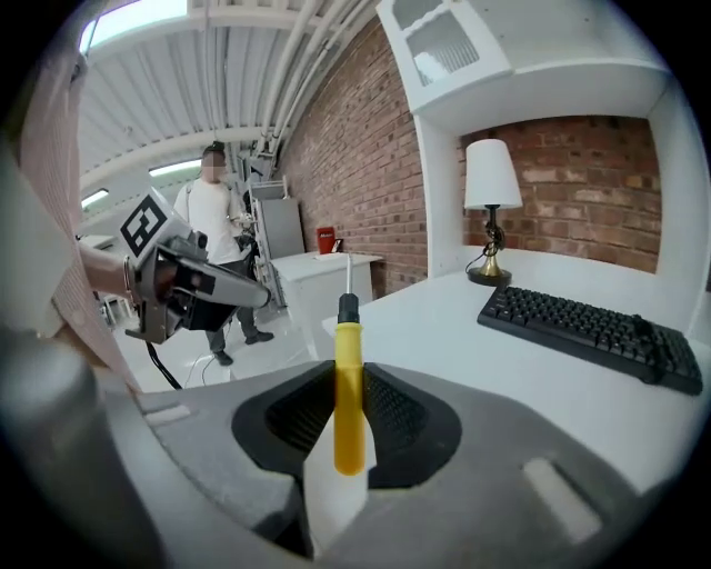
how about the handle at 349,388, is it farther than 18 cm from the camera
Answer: nope
